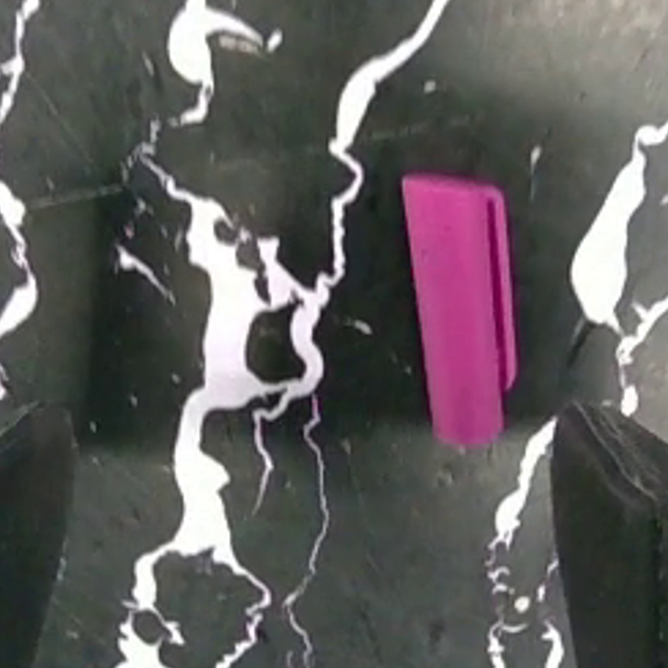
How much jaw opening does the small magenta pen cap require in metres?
0.014 m
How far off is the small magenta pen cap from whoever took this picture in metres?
0.155 m
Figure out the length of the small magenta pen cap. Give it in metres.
0.042 m
